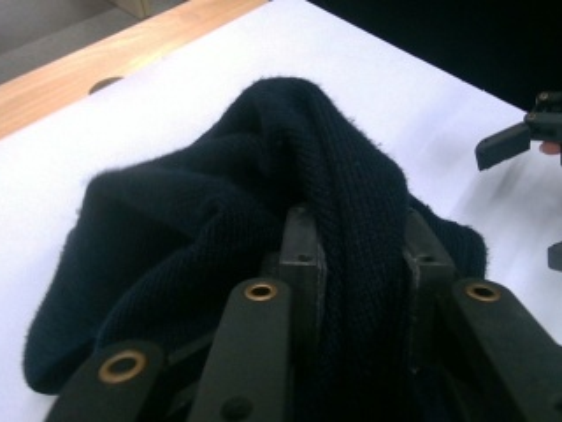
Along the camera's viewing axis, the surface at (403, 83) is 39.2 cm out.
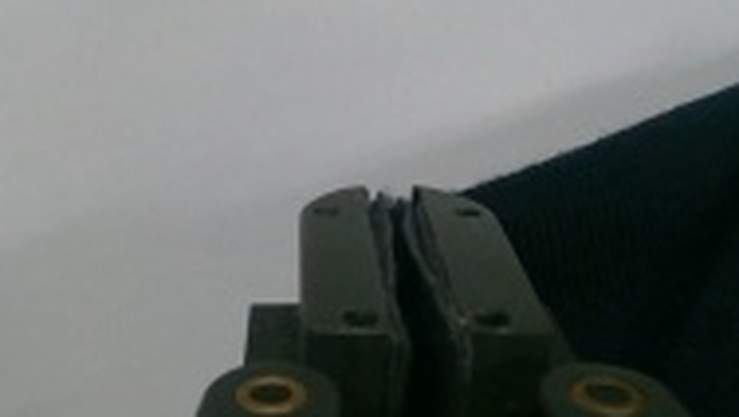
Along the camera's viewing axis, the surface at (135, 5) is 18.2 cm out.
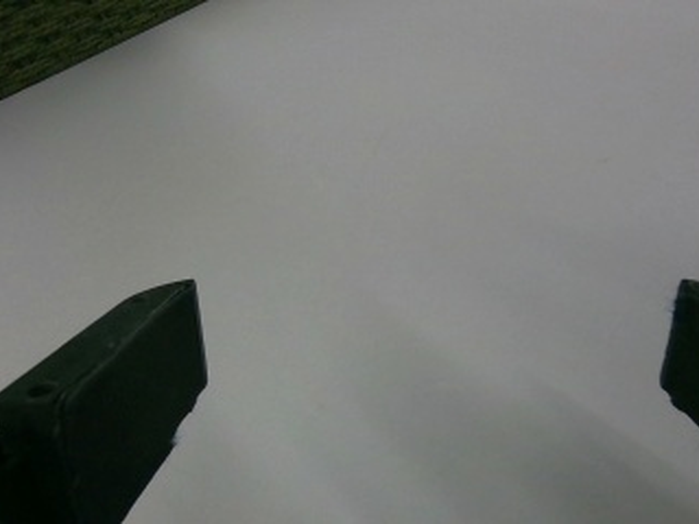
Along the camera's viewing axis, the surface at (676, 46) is 22.1 cm out.
